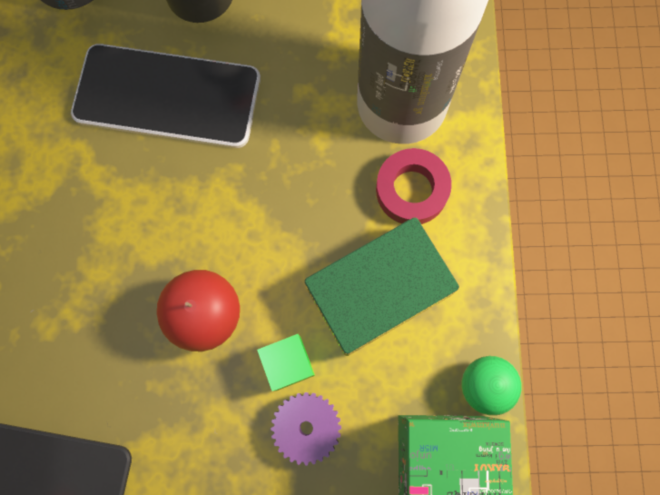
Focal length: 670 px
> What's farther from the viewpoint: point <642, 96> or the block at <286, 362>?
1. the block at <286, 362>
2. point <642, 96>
2. point <642, 96>
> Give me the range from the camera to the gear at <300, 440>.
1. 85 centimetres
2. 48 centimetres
2. 48 centimetres
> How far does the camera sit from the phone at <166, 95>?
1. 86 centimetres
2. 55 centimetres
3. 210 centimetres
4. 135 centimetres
2. 55 centimetres
